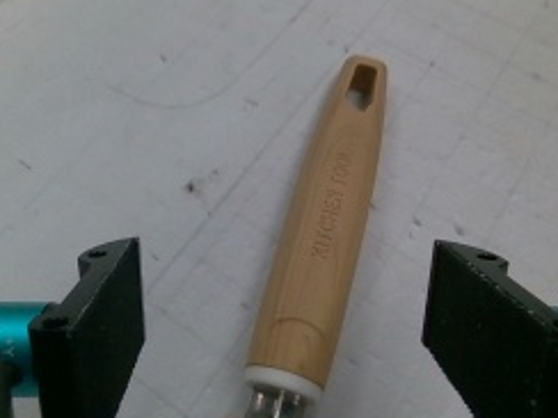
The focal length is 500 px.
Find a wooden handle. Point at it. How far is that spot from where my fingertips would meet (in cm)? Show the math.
Where the fingertips would meet: pixel (280, 281), depth ≈ 11.4 cm
Wooden handle: pixel (316, 254), depth ≈ 13.4 cm
Forward = object depth − fingertip depth = 13.4 − 11.4 = 2.0 cm
Right of the fingertips ≈ 1.2 cm
Down from the fingertips ≈ -0.6 cm
Total distance = √(forward² + right² + down²) = √(2.0² + 1.2² + (-0.6)²) = 2.4 cm
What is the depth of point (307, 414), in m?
0.14
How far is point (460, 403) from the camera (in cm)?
13.8
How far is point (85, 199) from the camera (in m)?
0.16
